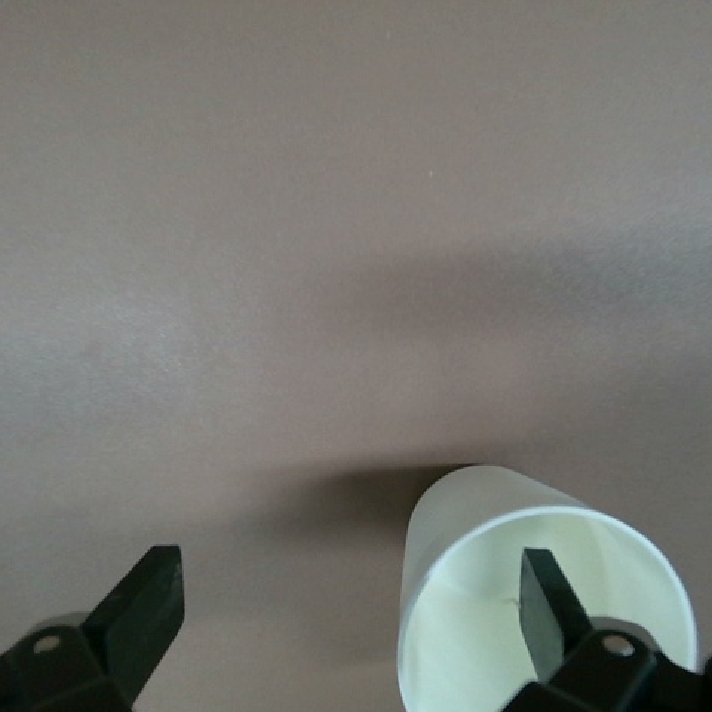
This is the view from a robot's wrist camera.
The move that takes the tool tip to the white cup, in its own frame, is 35mm right, 38mm down and 21mm forward.
